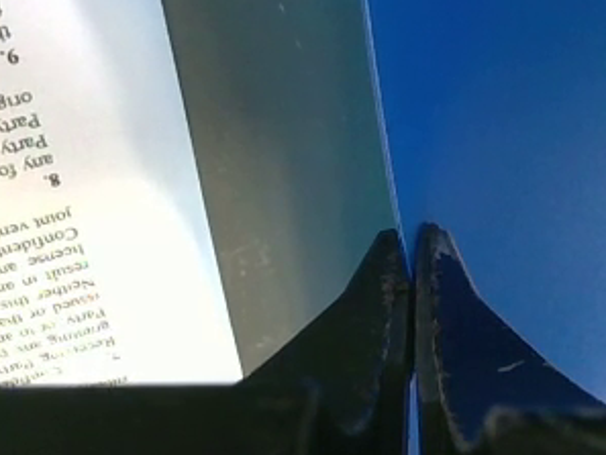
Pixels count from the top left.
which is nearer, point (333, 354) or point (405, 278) Point (333, 354).
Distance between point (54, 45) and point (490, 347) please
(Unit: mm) 94 mm.
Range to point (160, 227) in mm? 171 mm.
